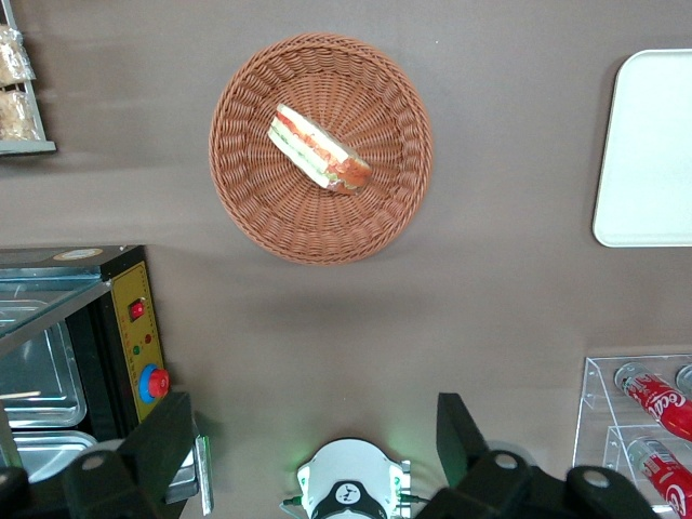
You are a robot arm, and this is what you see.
Question: Does the reddish-brown wicker basket fit in 12 cm of space side to side?
Answer: No

